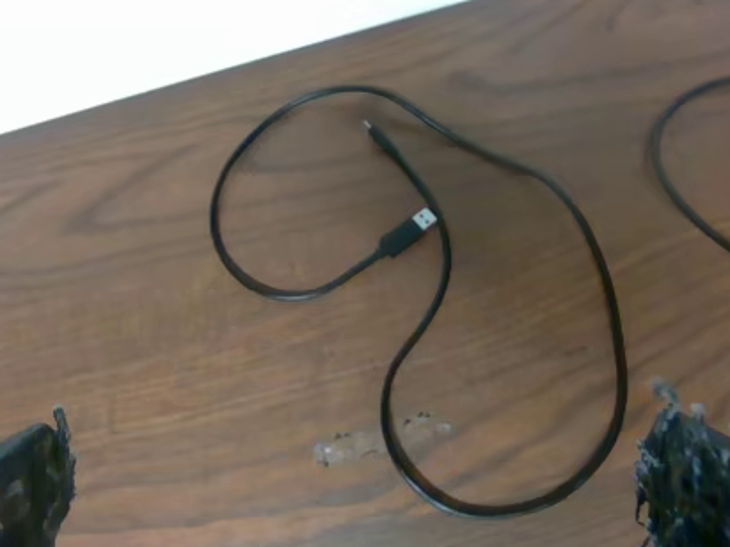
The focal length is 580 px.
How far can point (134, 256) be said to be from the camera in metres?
0.404

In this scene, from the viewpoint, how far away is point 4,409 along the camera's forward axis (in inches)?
14.75

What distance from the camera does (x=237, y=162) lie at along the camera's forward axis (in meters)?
0.422

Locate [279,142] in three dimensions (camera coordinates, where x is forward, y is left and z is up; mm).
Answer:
(423, 64, 97)

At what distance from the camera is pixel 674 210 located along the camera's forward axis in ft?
1.211

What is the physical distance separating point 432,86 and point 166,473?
0.321m

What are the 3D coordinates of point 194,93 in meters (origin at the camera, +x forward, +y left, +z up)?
(0.450, 0.136, 0.143)

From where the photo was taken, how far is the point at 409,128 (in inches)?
16.29

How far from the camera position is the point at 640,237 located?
365 millimetres

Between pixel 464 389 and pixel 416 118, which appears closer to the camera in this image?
pixel 464 389

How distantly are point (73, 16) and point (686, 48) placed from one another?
423 millimetres

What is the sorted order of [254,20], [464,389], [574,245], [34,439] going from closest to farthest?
[34,439] → [464,389] → [574,245] → [254,20]

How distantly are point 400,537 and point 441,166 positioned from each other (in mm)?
236

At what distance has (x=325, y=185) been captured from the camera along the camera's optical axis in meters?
0.406

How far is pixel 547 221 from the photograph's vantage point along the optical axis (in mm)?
376

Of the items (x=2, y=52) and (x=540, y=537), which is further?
(x=2, y=52)

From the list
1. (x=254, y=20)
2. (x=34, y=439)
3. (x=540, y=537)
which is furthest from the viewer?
(x=254, y=20)

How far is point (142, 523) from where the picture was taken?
339mm

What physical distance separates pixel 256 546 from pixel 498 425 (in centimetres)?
15.5

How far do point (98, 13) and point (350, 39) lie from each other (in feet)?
0.602

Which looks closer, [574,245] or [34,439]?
[34,439]

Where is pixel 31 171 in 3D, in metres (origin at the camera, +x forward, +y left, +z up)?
(0.443, 0.266, 0.081)

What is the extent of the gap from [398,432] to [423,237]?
0.126m
